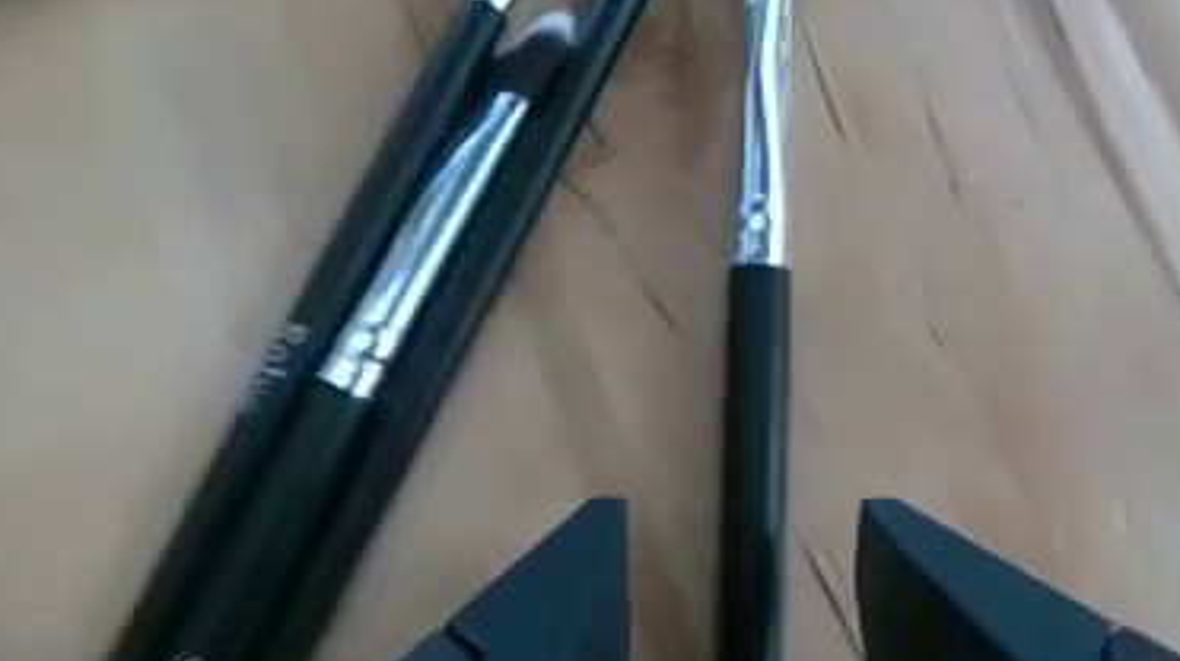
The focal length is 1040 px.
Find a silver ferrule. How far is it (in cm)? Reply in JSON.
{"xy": [376, 328], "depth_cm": 11.7}
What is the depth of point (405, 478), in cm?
11.8
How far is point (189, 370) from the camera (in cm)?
11.8
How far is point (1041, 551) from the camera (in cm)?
12.6
